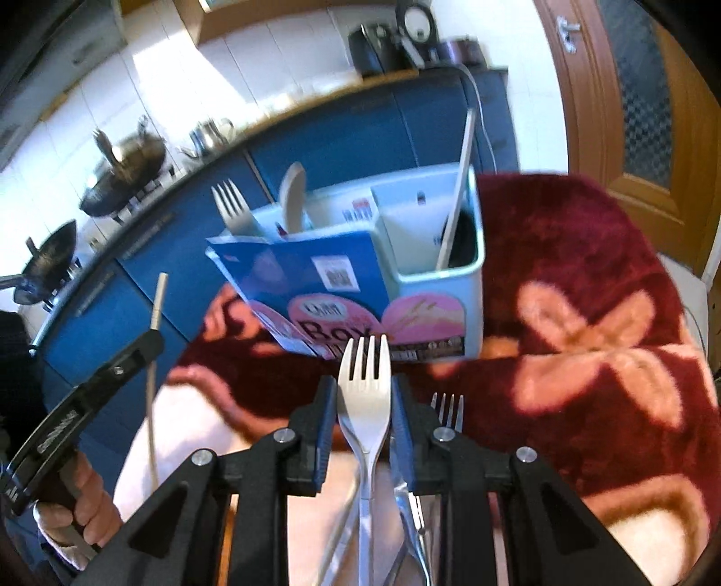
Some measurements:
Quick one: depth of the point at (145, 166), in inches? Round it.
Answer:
19in
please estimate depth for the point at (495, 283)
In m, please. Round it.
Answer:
0.22m
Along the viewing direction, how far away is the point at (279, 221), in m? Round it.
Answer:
0.22m
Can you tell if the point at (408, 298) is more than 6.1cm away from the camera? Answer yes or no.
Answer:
Yes
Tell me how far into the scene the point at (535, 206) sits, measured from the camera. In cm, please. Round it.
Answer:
27cm
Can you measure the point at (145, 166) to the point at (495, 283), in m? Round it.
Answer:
0.80m
